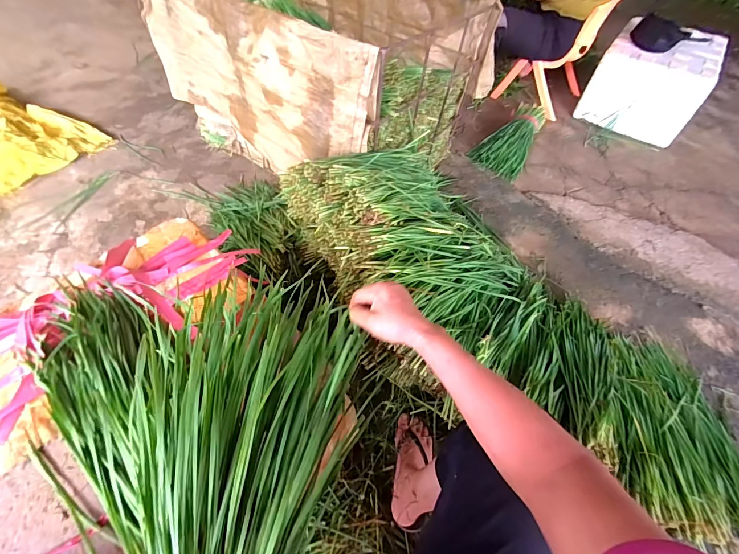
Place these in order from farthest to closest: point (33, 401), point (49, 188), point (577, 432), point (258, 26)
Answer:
point (49, 188) → point (258, 26) → point (577, 432) → point (33, 401)

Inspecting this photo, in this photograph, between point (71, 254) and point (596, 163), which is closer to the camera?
point (71, 254)

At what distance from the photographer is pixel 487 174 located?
141.0 centimetres

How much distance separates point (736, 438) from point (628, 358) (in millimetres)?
292

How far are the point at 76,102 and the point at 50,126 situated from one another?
0.830 ft

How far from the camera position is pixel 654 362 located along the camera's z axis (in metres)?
0.940

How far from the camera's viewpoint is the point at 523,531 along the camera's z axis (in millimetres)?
375

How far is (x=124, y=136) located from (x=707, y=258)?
225.9 centimetres

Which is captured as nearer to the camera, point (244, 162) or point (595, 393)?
point (595, 393)

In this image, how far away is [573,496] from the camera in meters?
0.290

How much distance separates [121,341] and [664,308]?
1.419m

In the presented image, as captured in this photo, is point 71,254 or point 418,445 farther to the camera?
point 71,254

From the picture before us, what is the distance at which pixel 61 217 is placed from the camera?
3.859ft

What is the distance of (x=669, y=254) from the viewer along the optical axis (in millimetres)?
1195

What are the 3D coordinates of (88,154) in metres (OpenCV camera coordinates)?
(-1.089, -0.476, 1.355)

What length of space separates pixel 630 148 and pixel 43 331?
81.00 inches

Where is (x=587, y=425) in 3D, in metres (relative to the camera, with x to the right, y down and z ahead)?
(0.437, 0.298, 0.693)

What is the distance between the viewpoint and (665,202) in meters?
1.338

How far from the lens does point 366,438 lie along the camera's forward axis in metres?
0.790

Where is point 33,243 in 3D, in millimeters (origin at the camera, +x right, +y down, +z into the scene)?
(-1066, -106, 1108)

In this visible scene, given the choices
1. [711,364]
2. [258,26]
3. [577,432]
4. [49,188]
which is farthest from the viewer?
[49,188]

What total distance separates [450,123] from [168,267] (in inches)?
42.60

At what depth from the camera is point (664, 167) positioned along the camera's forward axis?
144.5 centimetres
